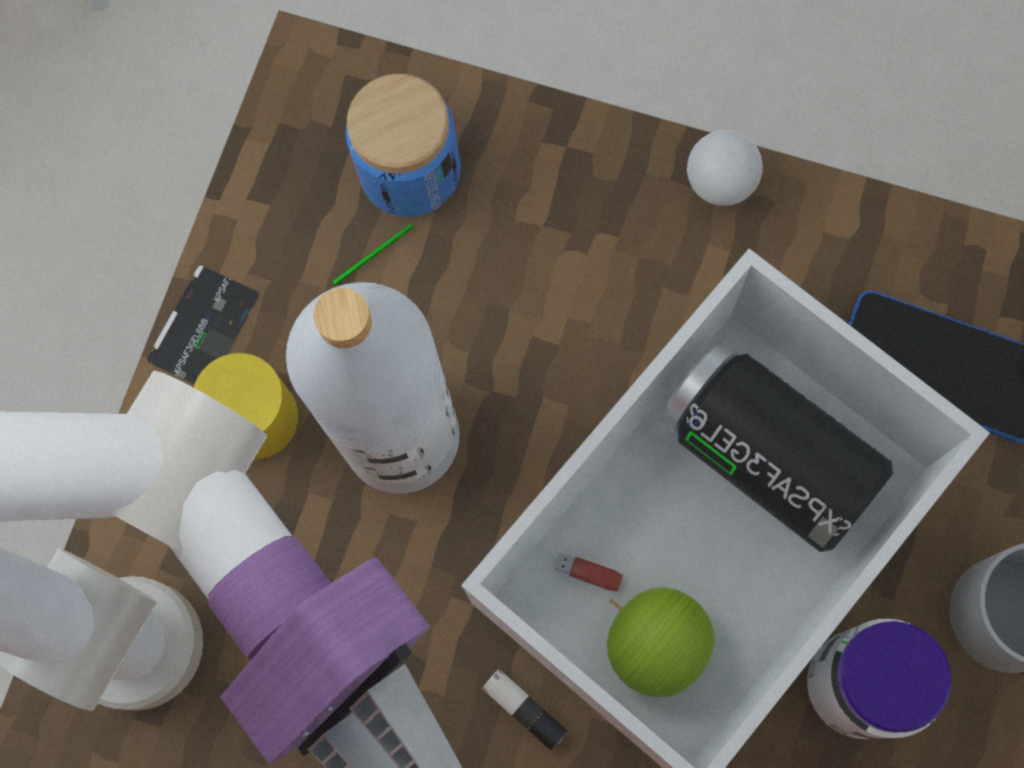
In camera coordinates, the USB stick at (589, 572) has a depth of 1.04 m.
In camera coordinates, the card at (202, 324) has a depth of 1.10 m.
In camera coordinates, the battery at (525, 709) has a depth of 1.01 m.
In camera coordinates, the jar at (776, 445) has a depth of 0.95 m.
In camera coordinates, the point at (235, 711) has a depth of 0.77 m.
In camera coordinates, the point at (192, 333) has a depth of 1.10 m.
